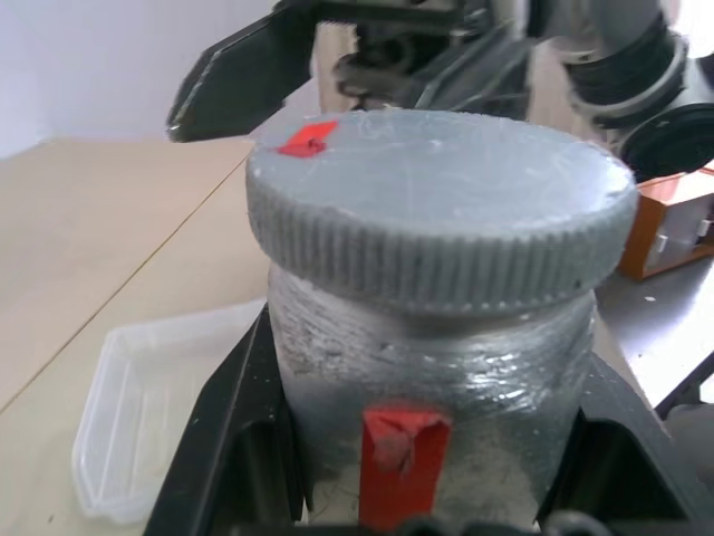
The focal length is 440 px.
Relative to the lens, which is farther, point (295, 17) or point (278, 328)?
point (295, 17)

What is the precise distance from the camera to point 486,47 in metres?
0.116

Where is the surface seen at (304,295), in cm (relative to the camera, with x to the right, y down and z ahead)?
(-0.7, 0.3, 5.6)

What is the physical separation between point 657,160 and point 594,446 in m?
0.283

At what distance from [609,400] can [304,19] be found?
13.5 centimetres

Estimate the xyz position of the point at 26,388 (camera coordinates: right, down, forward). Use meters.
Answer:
(-0.222, 0.080, 0.291)

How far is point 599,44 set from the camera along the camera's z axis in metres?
0.238

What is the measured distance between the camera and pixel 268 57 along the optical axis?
0.427ft

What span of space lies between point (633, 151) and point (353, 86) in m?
0.222

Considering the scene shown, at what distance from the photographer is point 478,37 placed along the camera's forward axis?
0.117 m

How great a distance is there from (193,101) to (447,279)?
9.0cm

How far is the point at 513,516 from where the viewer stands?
0.212 ft

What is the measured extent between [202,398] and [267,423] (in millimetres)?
12

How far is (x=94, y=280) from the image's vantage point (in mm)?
402

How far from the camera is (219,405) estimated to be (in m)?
0.062

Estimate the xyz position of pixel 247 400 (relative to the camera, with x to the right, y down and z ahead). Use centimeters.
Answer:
(-1.5, 1.8, 6.2)

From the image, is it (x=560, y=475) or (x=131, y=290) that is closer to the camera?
(x=560, y=475)

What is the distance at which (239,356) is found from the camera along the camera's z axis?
72mm

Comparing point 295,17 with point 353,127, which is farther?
point 295,17

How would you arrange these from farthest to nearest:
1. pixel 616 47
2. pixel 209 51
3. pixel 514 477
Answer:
1. pixel 616 47
2. pixel 209 51
3. pixel 514 477

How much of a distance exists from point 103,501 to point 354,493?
19.8 centimetres

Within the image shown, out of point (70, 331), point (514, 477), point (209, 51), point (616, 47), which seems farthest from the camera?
point (70, 331)

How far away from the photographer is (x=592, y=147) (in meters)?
0.066
